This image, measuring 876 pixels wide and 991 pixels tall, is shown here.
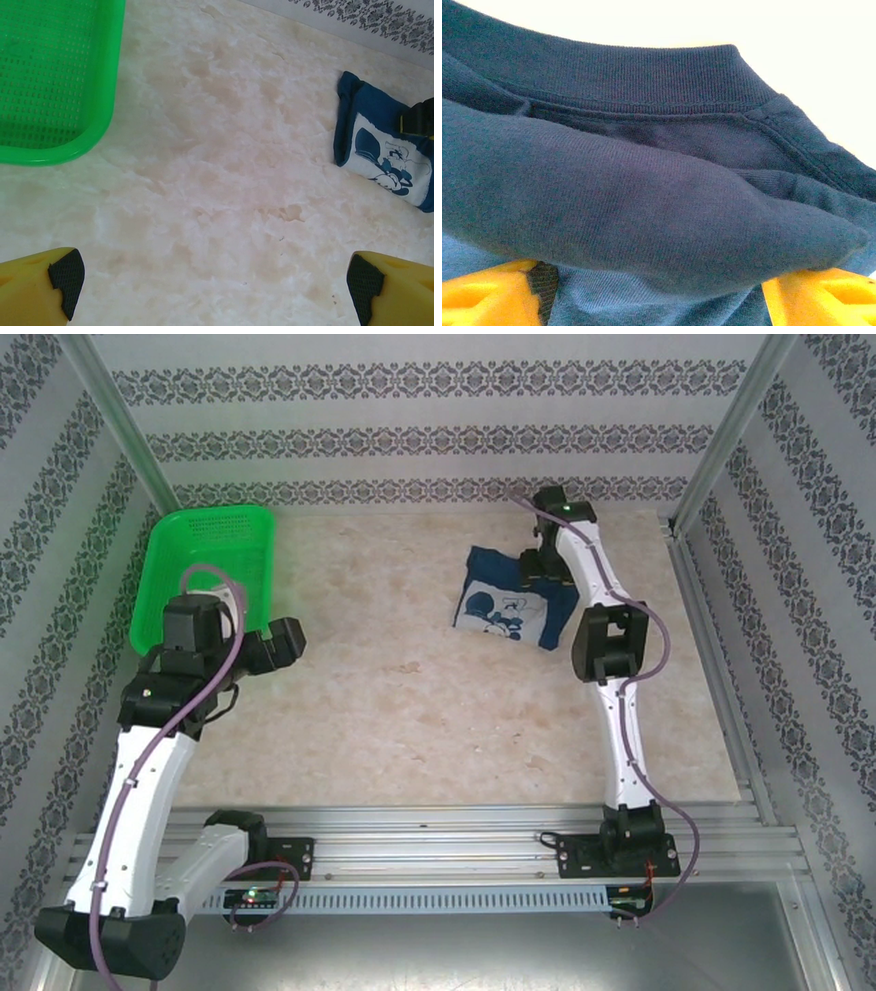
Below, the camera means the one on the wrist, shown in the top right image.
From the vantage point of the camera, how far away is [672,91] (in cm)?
10.0

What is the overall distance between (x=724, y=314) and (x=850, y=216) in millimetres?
58

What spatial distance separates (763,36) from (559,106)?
0.079 meters

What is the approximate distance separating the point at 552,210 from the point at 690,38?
0.076 m

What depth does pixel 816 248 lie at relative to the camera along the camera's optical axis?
68 millimetres

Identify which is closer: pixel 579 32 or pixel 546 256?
pixel 546 256

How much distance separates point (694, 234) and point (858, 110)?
93mm

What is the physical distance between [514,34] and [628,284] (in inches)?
3.72

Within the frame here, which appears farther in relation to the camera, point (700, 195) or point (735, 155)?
point (735, 155)

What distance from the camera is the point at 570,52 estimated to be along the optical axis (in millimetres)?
98

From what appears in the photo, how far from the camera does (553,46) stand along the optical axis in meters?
0.097

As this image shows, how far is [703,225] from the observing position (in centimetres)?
6.7

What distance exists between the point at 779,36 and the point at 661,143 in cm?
6.0

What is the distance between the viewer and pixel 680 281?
0.068 m

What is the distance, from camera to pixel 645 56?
0.325 feet

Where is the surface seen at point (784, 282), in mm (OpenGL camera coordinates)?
(36, -34, -77)

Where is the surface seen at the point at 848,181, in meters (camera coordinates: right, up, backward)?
(0.074, -0.007, -0.105)

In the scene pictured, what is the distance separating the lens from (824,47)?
0.337 ft

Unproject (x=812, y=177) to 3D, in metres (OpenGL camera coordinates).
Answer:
(0.060, -0.006, -0.106)

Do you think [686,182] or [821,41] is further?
[821,41]

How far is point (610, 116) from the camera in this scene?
0.325 ft
